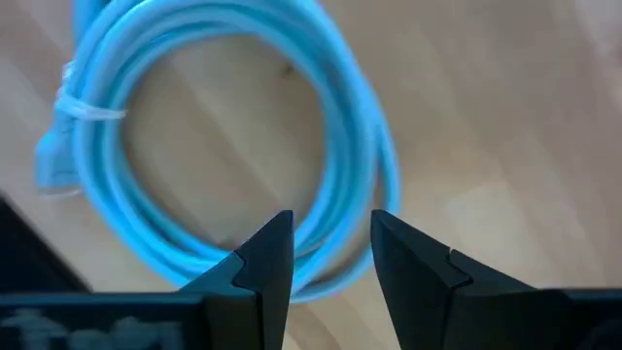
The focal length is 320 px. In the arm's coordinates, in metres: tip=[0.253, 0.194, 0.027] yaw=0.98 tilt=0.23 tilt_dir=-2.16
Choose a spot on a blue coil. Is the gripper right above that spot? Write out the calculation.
Blue coil: at (233, 146)
Going straight down, the gripper lands at: (346, 207)
Offset right in the image ≈ -0.053 m
Offset up in the image ≈ 0.018 m
Image right, in the arm's axes = (cos(yaw), sin(yaw)) = (cos(0.98), sin(0.98)) = (0.557, 0.830)
Image up, in the arm's axes = (-sin(yaw), cos(yaw)) = (-0.830, 0.557)
Move = offset right · image right + offset up · image up = -0.053 · (0.557, 0.830) + 0.018 · (-0.830, 0.557) = (-0.044, -0.034) m
Goal = tip + move = (0.253, 0.194) + (-0.044, -0.034) = (0.209, 0.160) m
Length of the move = √((-0.044)² + (-0.034)²) = 0.056 m
Lined up (within 0.02 m)? 0.056 ≥ 0.02, so no
